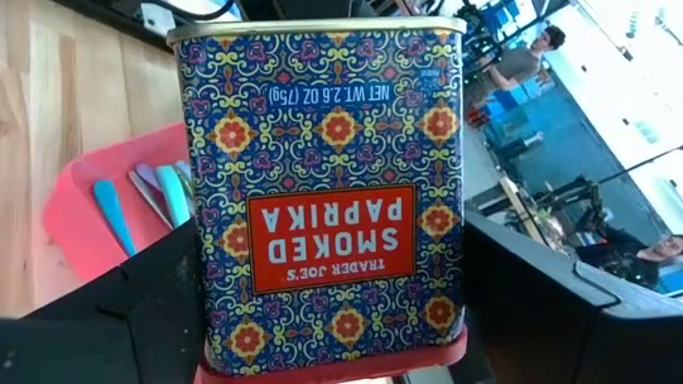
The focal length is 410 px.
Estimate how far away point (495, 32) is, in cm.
373.6
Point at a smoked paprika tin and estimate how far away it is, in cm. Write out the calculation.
Location: (321, 97)
Edges: (316, 20), (326, 362)
Apparent size = √((326 − 316)² + (362 − 20)²) = 342 px
Actual size ≈ 7.2 cm
Depth = focal length × actual size ÷ apparent size = 410 × 7.2 ÷ 342 = 8.6 cm
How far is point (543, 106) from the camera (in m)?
4.13
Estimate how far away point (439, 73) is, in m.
0.09
